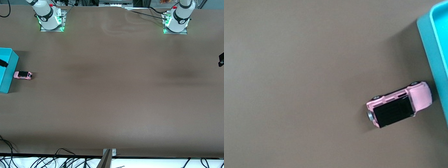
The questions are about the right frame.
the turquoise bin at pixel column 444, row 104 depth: 48.1 centimeters
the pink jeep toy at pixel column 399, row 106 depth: 46.5 centimeters
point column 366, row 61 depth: 49.7 centimeters
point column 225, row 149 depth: 52.2 centimeters
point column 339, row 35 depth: 48.8 centimeters
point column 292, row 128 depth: 51.6 centimeters
